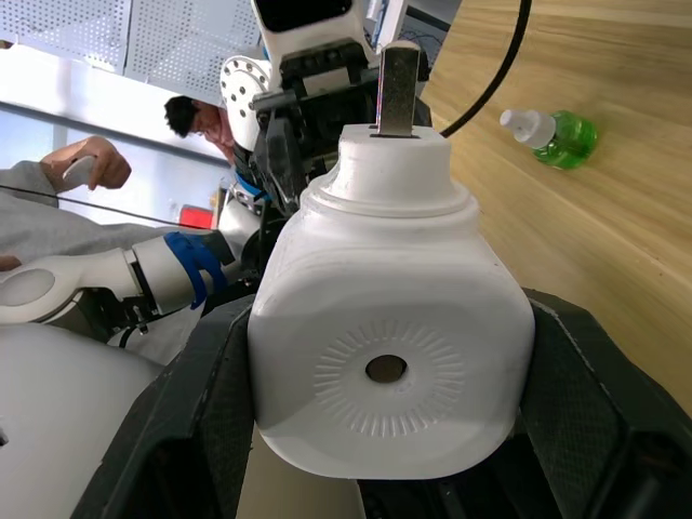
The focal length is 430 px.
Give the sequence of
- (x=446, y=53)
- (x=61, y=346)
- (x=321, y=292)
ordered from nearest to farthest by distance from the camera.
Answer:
(x=321, y=292) < (x=61, y=346) < (x=446, y=53)

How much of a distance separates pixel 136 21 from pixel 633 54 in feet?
4.733

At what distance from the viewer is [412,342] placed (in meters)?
0.081

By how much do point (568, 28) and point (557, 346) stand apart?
1.403 ft

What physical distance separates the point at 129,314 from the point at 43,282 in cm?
6.5

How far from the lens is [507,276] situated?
0.079 meters

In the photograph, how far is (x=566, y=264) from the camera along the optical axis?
1.143 ft

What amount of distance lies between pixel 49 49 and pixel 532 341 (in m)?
1.711

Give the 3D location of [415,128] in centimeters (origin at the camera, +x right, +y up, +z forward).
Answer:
(1.6, 3.0, 9.7)

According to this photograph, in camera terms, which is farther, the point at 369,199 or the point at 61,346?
the point at 61,346

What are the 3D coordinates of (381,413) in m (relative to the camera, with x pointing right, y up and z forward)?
(0.007, -0.032, 0.089)

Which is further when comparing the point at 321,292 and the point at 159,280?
the point at 159,280

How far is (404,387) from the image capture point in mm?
87

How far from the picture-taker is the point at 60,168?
31.76 inches

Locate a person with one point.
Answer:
(200, 112)

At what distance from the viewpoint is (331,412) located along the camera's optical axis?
88 millimetres

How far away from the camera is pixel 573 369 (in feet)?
0.224

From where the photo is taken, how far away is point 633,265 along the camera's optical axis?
29.6 cm
